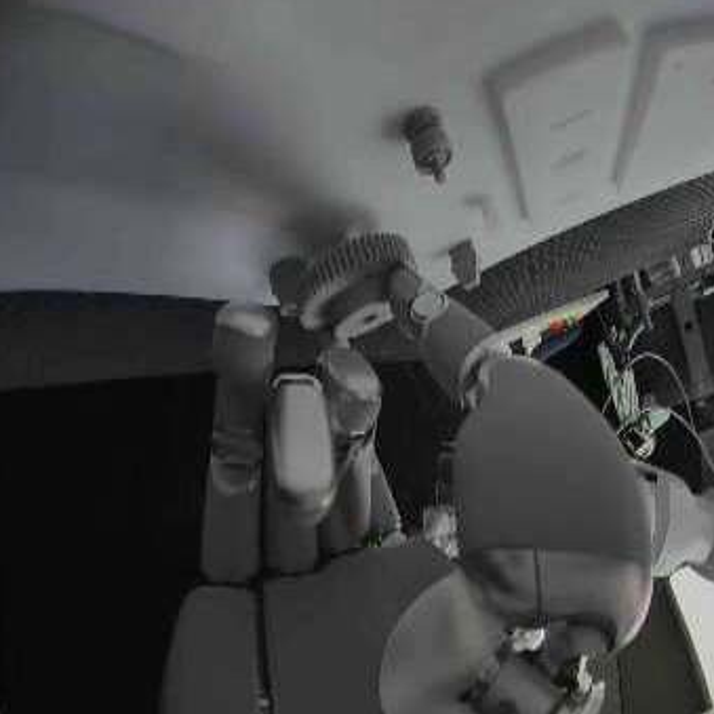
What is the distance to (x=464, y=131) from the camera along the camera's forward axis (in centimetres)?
9.2

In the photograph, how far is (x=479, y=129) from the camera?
0.298 feet

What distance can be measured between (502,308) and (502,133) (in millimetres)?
374

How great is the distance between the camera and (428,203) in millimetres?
133

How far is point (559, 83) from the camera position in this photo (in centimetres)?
6.3

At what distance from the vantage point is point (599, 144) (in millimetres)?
90

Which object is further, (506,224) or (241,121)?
(506,224)

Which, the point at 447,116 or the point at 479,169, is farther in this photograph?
the point at 479,169

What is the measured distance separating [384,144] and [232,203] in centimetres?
6.0

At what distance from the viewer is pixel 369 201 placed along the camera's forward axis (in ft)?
0.403

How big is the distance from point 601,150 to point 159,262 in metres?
0.217

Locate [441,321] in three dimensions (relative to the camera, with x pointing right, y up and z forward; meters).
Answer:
(0.029, 0.010, 0.095)

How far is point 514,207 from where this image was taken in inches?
5.81

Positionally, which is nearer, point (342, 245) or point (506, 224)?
point (342, 245)

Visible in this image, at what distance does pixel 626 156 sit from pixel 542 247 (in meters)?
0.128

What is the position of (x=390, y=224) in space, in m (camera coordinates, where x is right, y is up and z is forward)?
(0.017, 0.057, 0.144)

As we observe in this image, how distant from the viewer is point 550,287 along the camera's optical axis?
1.195ft

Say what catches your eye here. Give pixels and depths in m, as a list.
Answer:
- small toothed gear (352, 272): 0.117 m
